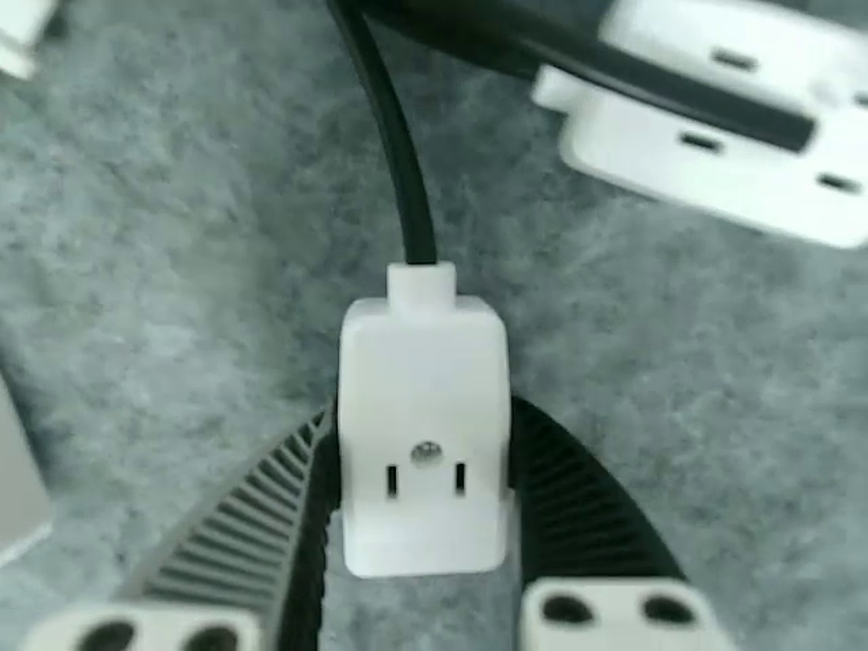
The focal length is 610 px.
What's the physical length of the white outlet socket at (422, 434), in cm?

The span of the white outlet socket at (422, 434) along its longest direction is 5.4 centimetres.

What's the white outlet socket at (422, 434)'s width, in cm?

The real-world width of the white outlet socket at (422, 434) is close to 2.9 centimetres.

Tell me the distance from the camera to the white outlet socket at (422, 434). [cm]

The white outlet socket at (422, 434) sits 10.3 centimetres from the camera.

